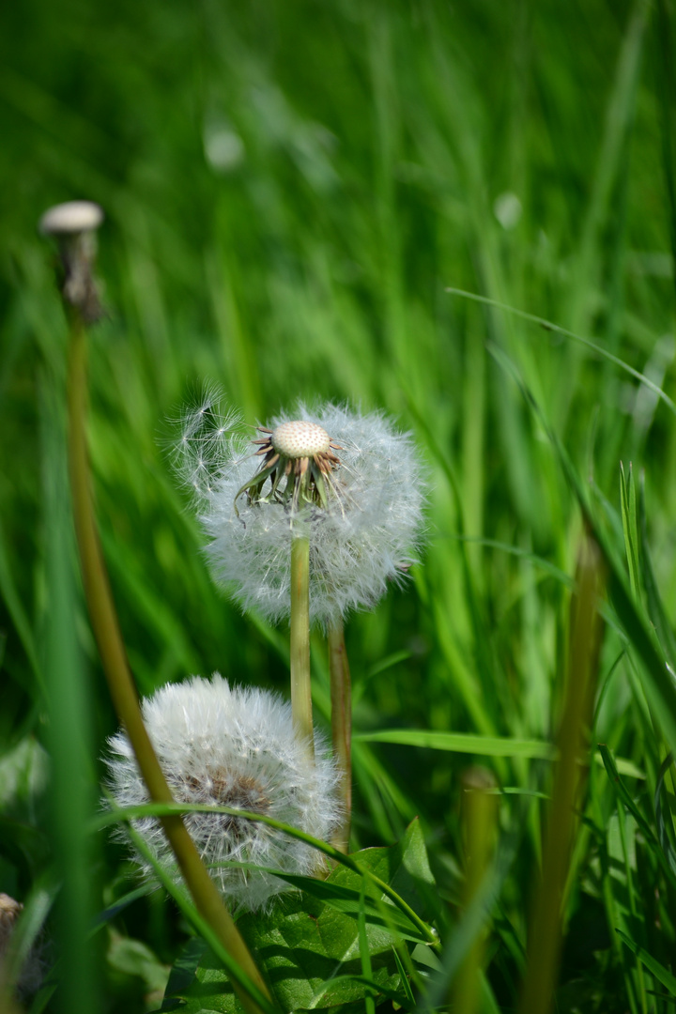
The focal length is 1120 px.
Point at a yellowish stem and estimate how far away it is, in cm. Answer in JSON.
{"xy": [341, 726], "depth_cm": 20.5}
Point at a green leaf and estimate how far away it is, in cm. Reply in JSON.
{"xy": [481, 745], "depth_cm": 22.3}
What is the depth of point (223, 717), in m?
0.20
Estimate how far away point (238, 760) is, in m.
0.20
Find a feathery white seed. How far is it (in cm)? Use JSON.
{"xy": [336, 530], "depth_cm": 20.6}
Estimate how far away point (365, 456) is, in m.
0.22
